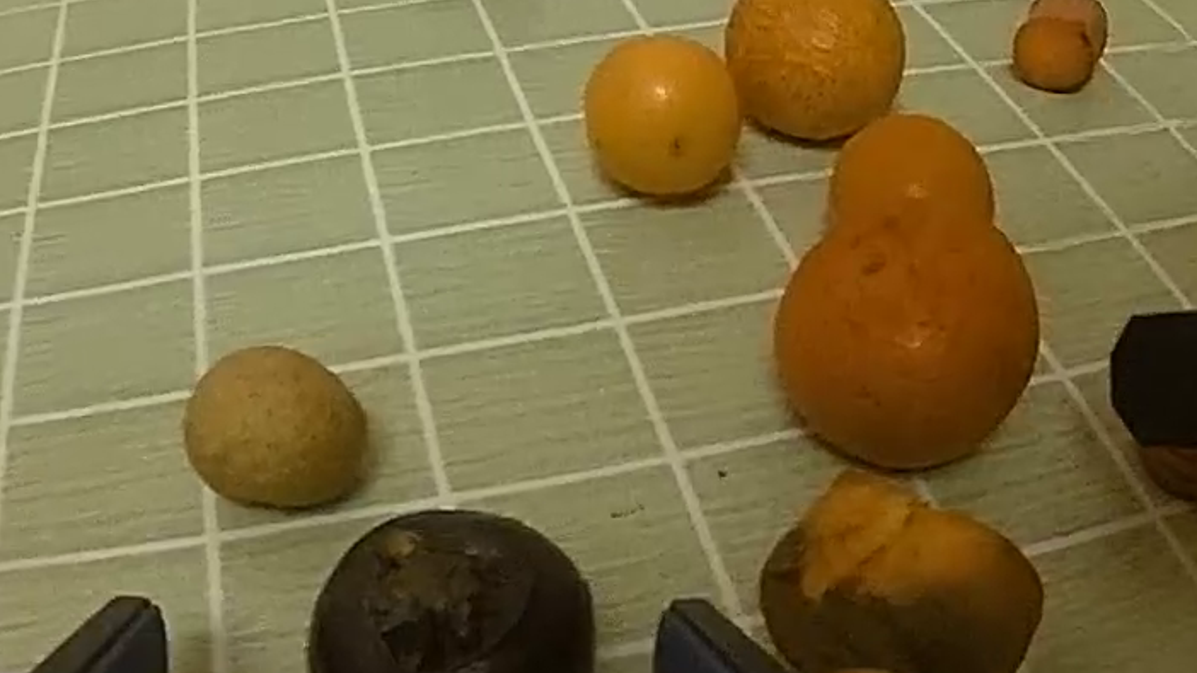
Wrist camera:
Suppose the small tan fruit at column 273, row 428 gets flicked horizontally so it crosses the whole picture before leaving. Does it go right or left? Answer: right
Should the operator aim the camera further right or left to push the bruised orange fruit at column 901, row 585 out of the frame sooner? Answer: left
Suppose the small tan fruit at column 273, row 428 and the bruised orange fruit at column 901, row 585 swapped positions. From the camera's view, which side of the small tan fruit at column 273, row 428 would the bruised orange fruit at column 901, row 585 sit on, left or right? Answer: left
